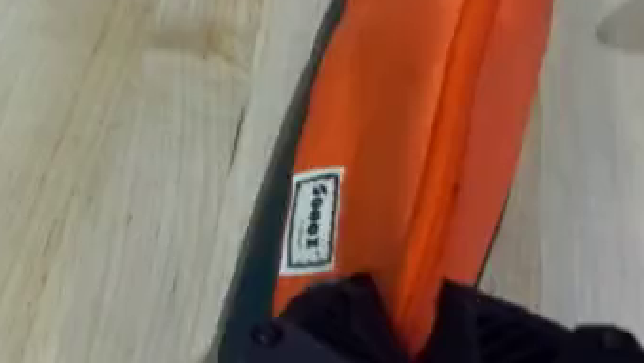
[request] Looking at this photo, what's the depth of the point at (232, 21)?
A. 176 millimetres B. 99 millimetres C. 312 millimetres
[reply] C
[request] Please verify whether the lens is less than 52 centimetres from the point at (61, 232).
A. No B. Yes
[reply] B
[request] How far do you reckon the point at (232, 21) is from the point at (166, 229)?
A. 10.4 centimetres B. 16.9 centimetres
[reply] A
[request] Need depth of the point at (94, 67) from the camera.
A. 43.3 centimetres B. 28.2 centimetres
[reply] B
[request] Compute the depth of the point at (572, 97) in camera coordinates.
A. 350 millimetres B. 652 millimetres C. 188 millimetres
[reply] A
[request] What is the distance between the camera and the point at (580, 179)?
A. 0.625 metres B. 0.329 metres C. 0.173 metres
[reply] B
